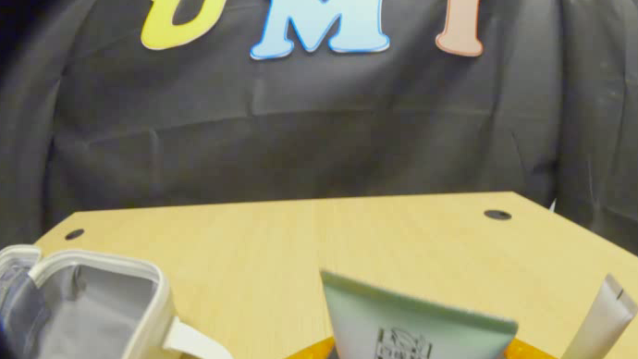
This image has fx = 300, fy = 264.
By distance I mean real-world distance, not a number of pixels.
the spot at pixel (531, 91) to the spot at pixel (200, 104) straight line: 95.9 cm
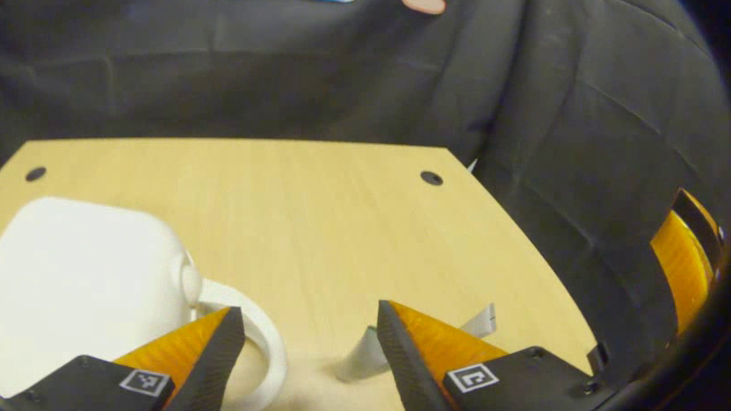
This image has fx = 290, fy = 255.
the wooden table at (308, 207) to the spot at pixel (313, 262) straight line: 13.1 cm
